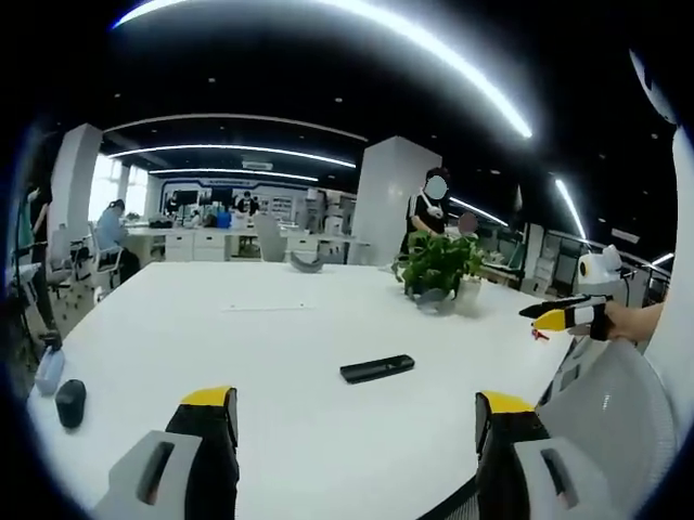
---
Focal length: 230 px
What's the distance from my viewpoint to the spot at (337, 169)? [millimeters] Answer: about 4460 millimeters
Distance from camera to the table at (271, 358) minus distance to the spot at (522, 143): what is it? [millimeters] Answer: about -1514 millimeters
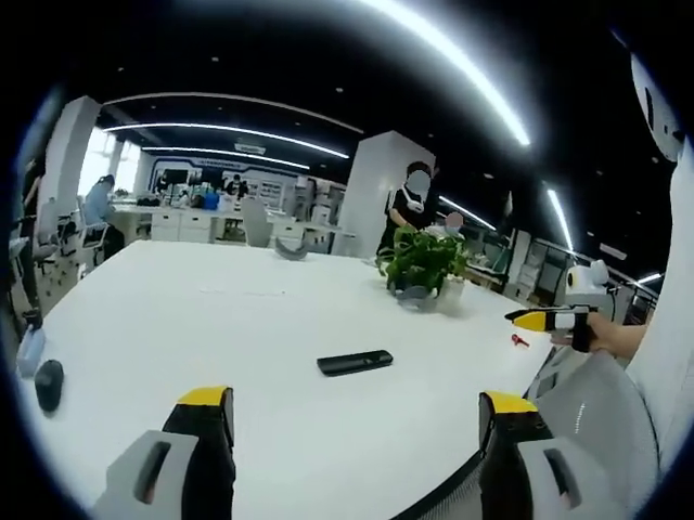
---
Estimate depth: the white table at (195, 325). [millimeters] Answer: about 371 millimeters
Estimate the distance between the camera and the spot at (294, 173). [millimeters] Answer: about 4478 millimeters
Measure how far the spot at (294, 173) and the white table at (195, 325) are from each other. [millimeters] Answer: about 4839 millimeters
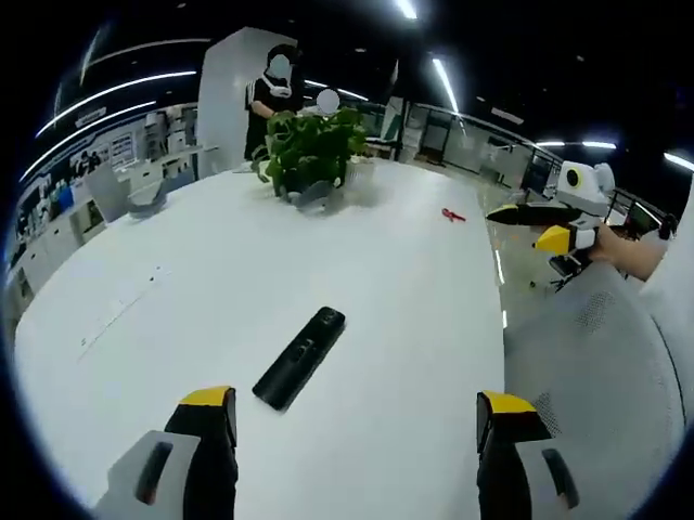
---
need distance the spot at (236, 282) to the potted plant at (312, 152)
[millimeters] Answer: about 424 millimeters
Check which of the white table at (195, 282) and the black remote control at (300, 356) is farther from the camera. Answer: the white table
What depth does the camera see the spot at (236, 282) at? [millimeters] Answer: about 340 millimeters
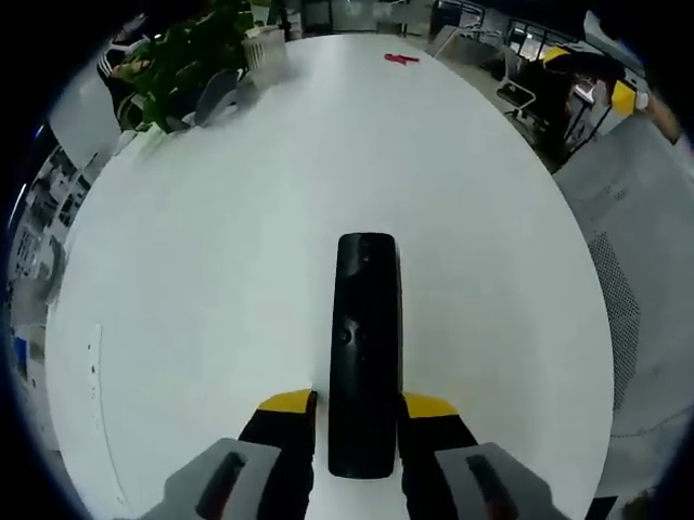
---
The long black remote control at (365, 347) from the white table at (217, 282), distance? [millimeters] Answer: about 127 millimeters
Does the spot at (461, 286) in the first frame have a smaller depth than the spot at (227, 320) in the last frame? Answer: no
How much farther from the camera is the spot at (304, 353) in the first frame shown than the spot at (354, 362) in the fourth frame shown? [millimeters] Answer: 302 millimeters
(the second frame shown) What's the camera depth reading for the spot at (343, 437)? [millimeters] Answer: about 243 millimeters
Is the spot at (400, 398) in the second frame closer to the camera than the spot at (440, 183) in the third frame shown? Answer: yes
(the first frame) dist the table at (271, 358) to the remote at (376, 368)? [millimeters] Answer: about 195 millimeters
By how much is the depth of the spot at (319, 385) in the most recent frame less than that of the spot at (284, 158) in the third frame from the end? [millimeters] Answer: 4130 millimeters
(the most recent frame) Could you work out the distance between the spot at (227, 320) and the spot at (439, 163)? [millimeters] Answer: about 239 millimeters
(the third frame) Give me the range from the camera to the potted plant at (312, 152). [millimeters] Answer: about 560 millimeters
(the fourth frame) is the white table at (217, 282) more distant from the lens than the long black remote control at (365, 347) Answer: yes
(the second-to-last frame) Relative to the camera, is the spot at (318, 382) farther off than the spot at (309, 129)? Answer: no
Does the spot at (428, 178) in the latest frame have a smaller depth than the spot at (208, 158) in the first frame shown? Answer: yes
